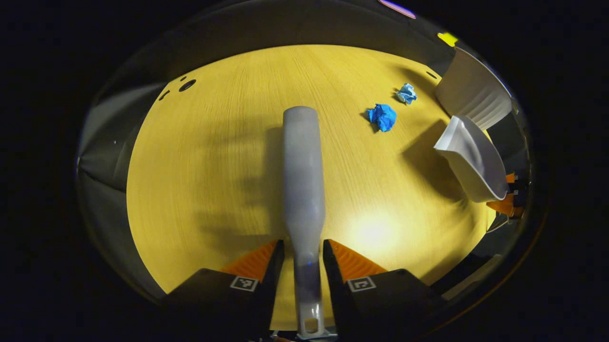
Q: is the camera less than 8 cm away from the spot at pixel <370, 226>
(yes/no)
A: no
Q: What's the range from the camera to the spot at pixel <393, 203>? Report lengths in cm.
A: 16.2 cm from the camera.
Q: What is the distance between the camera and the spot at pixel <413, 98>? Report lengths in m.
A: 0.197 m, roughly.
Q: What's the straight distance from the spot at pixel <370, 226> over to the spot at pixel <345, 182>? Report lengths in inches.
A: Estimated: 2.6 in.
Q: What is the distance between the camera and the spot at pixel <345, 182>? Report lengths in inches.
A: About 6.6 in.
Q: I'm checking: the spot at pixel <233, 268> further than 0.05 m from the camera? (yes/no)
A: yes
